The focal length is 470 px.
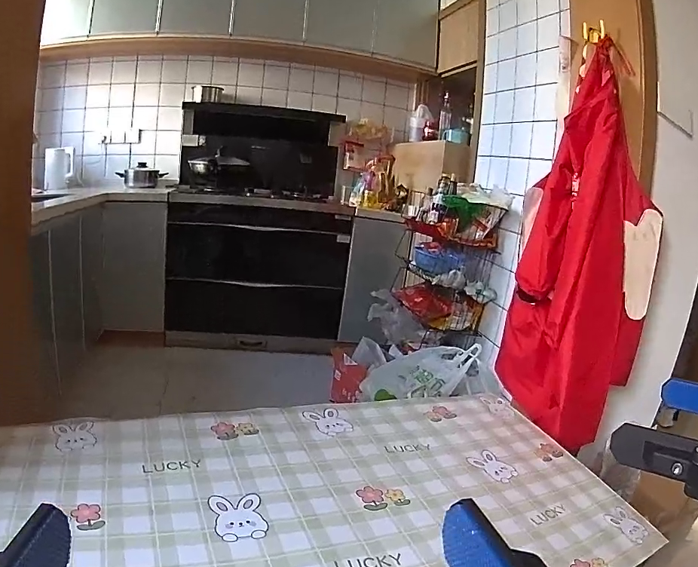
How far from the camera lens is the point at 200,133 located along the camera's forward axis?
248.9 centimetres

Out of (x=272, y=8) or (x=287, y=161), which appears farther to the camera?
(x=287, y=161)

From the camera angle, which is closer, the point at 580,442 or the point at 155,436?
the point at 155,436

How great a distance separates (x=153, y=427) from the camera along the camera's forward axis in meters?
0.72

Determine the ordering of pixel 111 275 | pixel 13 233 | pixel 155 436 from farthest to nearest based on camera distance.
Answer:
pixel 111 275, pixel 13 233, pixel 155 436

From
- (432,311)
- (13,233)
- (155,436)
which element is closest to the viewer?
(155,436)

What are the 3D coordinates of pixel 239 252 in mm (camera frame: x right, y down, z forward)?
(-539, -162, 2268)

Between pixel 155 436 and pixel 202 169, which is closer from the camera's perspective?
pixel 155 436

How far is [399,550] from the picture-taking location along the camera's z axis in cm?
54.2

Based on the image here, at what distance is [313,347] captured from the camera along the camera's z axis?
8.164 feet

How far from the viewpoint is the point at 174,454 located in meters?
0.66

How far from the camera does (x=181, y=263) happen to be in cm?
220.1

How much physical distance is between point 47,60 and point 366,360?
2.54 metres

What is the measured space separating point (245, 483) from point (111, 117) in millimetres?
2560

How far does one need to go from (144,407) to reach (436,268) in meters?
1.30

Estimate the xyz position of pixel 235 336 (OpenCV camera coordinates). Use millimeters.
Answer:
(-595, 276, 2378)

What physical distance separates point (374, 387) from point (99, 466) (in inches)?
48.38

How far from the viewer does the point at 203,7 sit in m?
2.12

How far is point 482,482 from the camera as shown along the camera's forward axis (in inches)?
28.76

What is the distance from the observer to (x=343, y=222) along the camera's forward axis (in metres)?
2.36

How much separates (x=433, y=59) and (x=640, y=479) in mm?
2339

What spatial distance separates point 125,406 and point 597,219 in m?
1.74

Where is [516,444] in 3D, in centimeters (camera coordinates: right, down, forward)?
(35.9, 31.0, 87.6)
